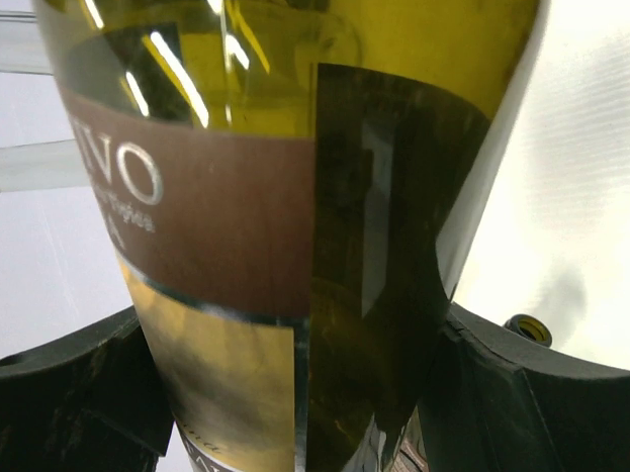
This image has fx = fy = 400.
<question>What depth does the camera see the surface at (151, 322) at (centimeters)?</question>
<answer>8.0</answer>
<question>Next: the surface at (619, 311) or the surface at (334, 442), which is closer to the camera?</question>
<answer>surface at (334, 442)</answer>
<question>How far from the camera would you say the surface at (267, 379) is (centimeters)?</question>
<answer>7.2</answer>
